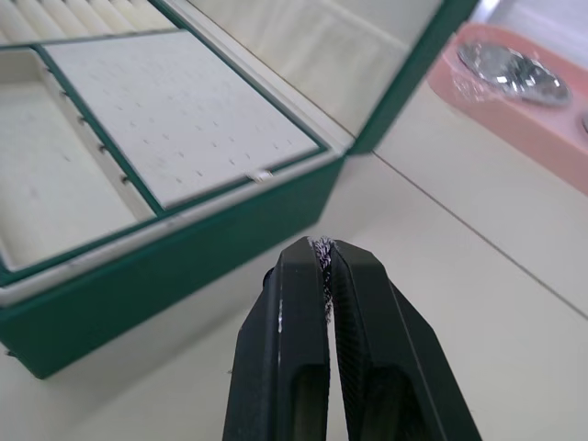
Between point (55, 154) and point (35, 290), the one that comes first in depth is point (35, 290).
The distance between the lens and point (188, 62) is 8.7 in.
In the comparison between point (265, 56) and point (143, 188), the closer to the camera is point (143, 188).
Point (141, 238) is at a depth of 5.3 in.
Looking through the camera, point (29, 238) is about 5.4 in away.
The distance from point (55, 154) to point (143, 188) is 2.2 in.
